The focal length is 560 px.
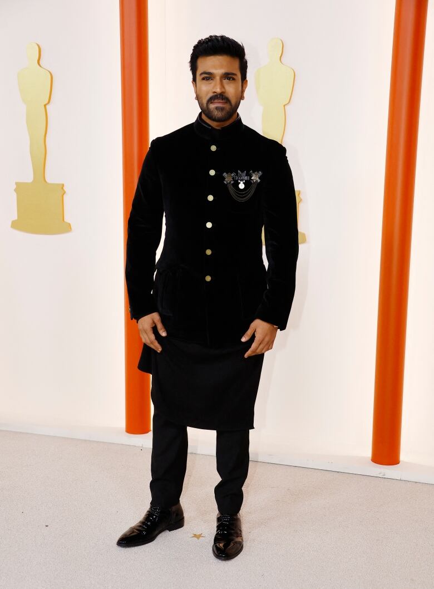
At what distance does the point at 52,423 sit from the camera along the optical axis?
2.75m

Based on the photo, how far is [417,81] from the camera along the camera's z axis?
213cm

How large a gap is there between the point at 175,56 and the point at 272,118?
523mm

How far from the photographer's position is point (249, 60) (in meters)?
2.36

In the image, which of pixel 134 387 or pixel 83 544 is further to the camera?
pixel 134 387

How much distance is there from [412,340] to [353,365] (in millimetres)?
272

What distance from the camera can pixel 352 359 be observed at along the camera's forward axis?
2.47 m

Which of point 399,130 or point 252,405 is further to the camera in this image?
point 399,130

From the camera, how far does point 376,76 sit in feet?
7.43

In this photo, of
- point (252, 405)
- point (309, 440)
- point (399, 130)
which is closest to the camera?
point (252, 405)

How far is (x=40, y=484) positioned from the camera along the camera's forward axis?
2184mm

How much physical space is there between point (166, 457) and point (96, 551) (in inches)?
13.8

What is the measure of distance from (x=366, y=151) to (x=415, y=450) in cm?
130

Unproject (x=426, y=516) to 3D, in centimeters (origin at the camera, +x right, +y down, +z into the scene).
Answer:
(75, 79, 201)

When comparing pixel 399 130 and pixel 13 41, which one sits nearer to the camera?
pixel 399 130

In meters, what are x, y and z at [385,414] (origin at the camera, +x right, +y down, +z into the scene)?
(0.70, 0.50, 2.32)

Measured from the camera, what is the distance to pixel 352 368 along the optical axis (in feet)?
8.12

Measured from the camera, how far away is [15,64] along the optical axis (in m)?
2.60

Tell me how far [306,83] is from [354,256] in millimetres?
750

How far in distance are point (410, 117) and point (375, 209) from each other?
0.39 m

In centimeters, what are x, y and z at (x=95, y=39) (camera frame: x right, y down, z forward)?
(-54, -114, 251)

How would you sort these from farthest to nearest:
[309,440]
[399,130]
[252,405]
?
1. [309,440]
2. [399,130]
3. [252,405]

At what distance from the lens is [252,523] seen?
195 centimetres
